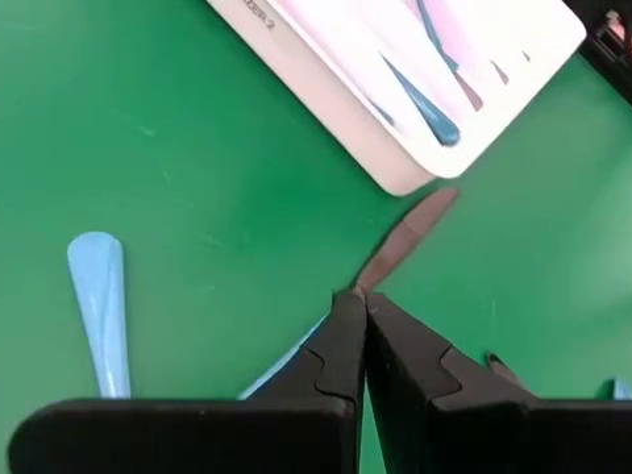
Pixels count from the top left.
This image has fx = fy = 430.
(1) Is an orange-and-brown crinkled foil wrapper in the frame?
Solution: no
(2) Find out if the surface at x=256, y=242 is farther than 30 cm from the camera
Solution: no
(3) Locate a loose blue handle with one point. Answer "null" if you can't see it.
Solution: x=98, y=303
